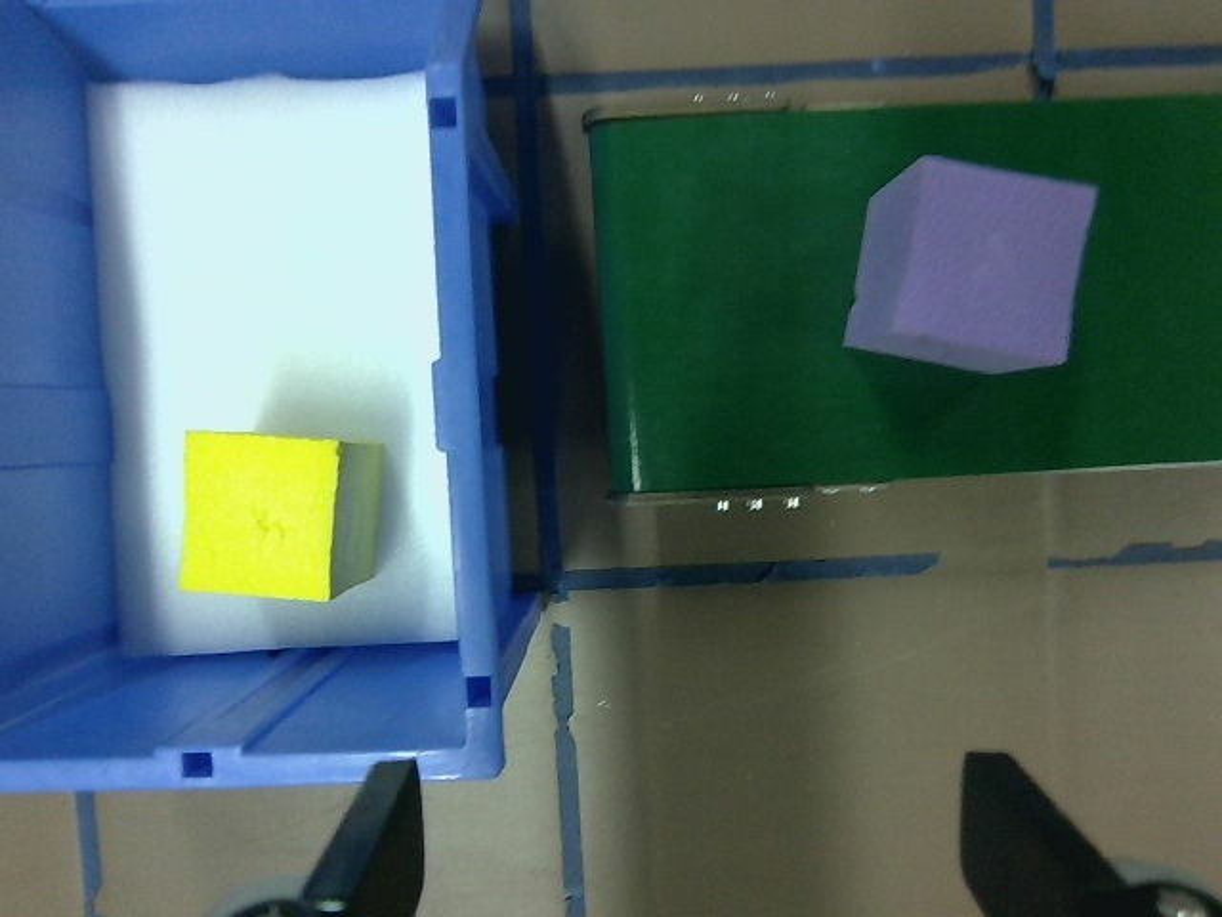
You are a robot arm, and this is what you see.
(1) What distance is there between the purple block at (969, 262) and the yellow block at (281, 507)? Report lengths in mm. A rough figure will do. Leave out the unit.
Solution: 269
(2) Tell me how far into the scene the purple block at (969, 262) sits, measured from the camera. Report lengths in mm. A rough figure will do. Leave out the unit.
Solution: 306
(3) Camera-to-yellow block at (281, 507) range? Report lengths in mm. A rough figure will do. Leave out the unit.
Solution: 342
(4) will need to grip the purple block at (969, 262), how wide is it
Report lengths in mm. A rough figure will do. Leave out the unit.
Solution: 78
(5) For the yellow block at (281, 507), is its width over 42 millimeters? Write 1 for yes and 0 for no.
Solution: 1
